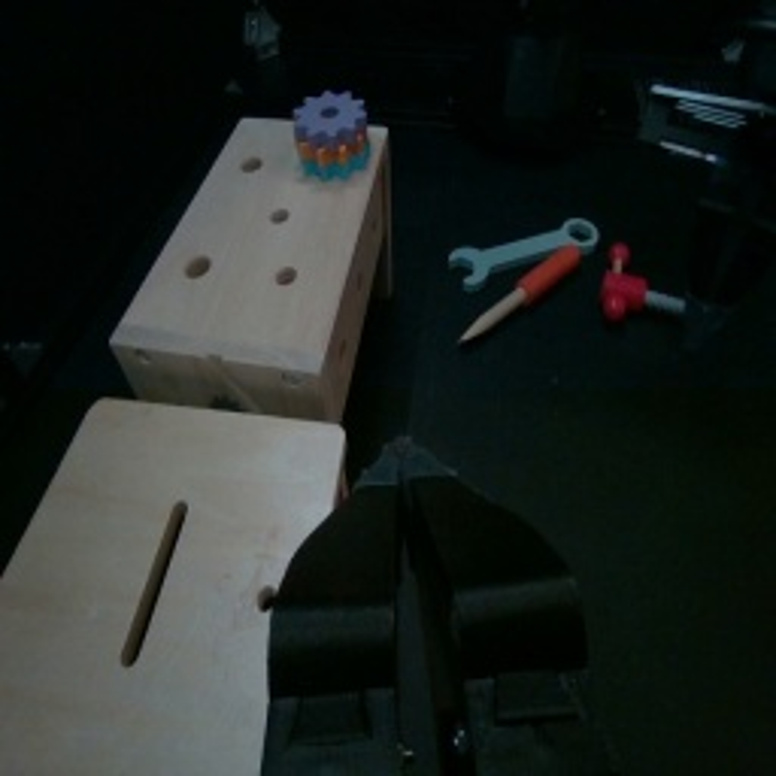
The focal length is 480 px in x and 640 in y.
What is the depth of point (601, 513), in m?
0.262
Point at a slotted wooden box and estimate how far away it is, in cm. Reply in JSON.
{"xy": [153, 531], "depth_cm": 18.6}
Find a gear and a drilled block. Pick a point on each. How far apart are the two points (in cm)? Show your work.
Gear: pixel (328, 122), depth: about 25.2 cm
Drilled block: pixel (259, 259), depth: about 23.7 cm
Gap in the image plane: about 6.7 cm
Depth gap = 25.2 - 23.7 = 1.5 cm
Distance = sqrt(gap in the image plane^2 + depth gap^2) = sqrt(6.7^2 + 1.5^2) = 6.9 cm
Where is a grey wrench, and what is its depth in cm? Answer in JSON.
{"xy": [525, 250], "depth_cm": 36.0}
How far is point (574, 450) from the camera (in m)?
0.282
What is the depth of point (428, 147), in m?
0.443
